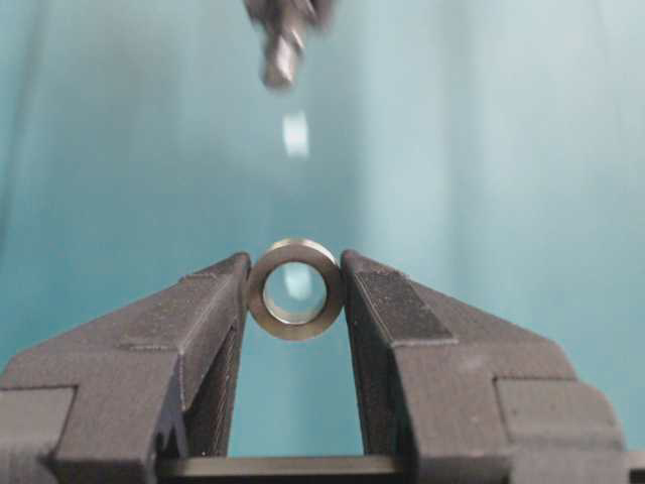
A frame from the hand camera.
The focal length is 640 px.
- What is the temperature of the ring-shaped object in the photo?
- The photo cannot show that.
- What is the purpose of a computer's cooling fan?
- It moves air to carry heat away from the components.
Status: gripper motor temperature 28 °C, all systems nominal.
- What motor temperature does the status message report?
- 28 °C
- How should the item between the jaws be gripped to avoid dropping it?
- Firmly and evenly, on opposite outer edges.
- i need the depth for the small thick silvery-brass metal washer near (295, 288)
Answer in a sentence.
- It's about 12.5 inches away.
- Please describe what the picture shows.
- Two dark grey gripper jaws hold a small metal ring above a glossy teal surface, with a blurred metallic object near the top.
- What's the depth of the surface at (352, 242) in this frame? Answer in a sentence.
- It's 12.7 inches away.
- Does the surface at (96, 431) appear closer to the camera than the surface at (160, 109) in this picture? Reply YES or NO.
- YES
